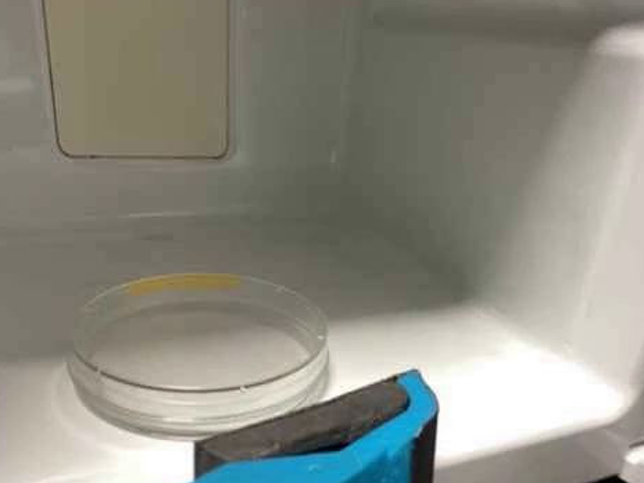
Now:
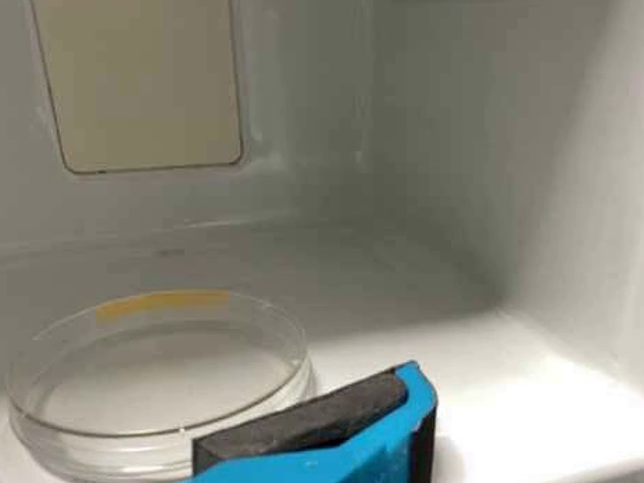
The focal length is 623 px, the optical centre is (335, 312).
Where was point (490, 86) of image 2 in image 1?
[468, 112]
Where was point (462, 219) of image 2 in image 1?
[434, 223]
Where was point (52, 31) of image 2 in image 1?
[59, 21]
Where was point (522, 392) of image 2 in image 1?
[493, 370]
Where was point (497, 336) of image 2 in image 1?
[466, 325]
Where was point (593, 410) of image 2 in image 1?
[550, 385]
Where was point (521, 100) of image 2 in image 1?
[496, 127]
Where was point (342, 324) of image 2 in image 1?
[332, 309]
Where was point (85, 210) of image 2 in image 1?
[75, 192]
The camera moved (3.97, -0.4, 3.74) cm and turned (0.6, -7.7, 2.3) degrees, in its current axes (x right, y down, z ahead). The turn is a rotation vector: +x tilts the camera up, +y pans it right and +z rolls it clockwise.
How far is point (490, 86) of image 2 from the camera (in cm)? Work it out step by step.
In image 1: (468, 112)
Lens distortion: small
With the camera's turn undone = (468, 112) rotated by (-0.6, 7.7, -2.3) degrees = (550, 105)
Disparity in x = 550 - 490 = 60 px
Pixels from centre = 550 - 335 = 215 px
Depth = (focal length · move right - pixels from centre · move ahead) / disparity = (623 · 3.97 - 215 · 3.74) / 60 = (2473.31 - 804.1) / 60 = 1669.21 / 60 = 27.8 cm
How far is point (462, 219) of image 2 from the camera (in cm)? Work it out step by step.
In image 1: (434, 223)
Lens distortion: small
With the camera's turn undone = (434, 223) rotated by (-0.6, 7.7, -2.3) degrees = (518, 221)
Disparity in x = 518 - 462 = 56 px
Pixels from centre = 518 - 335 = 183 px
Depth = (focal length · move right - pixels from centre · move ahead) / disparity = (623 · 3.97 - 183 · 3.74) / 56 = (2473.31 - 684.42) / 56 = 1788.89 / 56 = 31.9 cm
